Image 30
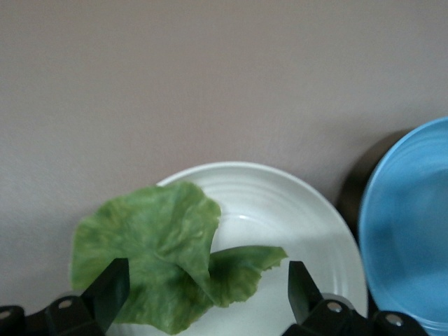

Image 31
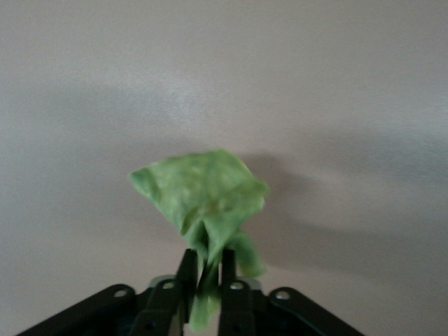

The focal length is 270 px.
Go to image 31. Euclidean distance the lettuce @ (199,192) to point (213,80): 10.5 centimetres
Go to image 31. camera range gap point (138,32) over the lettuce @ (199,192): 6.1 centimetres
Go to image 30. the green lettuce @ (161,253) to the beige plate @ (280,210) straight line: 9.5 centimetres
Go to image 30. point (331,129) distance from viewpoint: 23.6 centimetres
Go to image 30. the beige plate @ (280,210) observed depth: 21.2 centimetres
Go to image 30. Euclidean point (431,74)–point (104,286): 31.7 centimetres
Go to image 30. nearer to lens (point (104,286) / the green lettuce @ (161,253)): Point (104,286)
